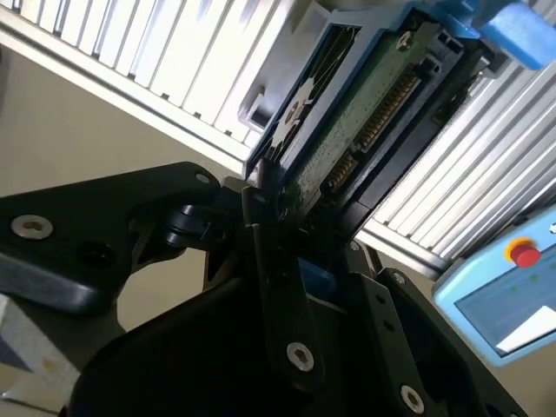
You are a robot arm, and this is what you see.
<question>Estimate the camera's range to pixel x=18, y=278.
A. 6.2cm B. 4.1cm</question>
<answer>A</answer>
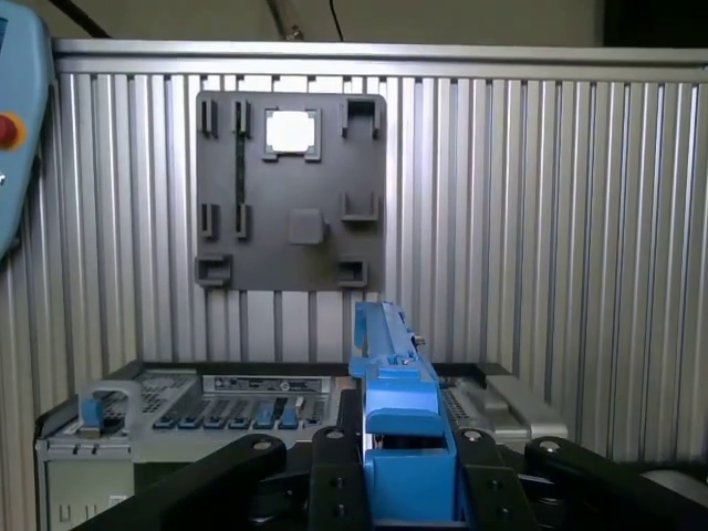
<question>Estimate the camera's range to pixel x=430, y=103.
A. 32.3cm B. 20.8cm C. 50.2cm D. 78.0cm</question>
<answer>C</answer>
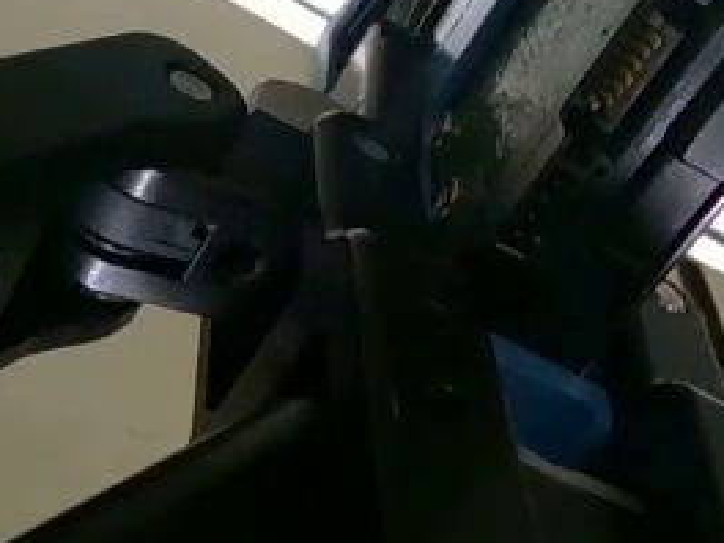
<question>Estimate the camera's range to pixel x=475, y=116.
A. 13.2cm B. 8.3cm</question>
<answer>A</answer>
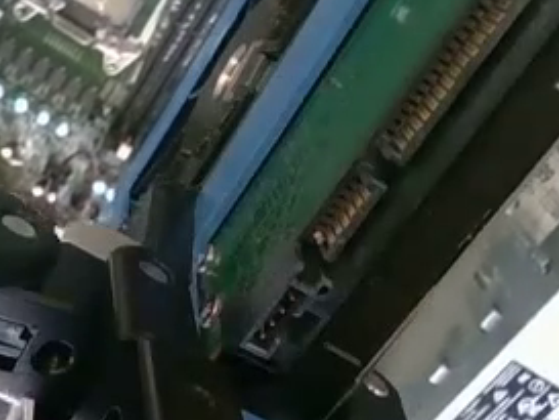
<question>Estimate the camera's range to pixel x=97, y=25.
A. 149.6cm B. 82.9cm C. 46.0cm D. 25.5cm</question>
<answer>C</answer>
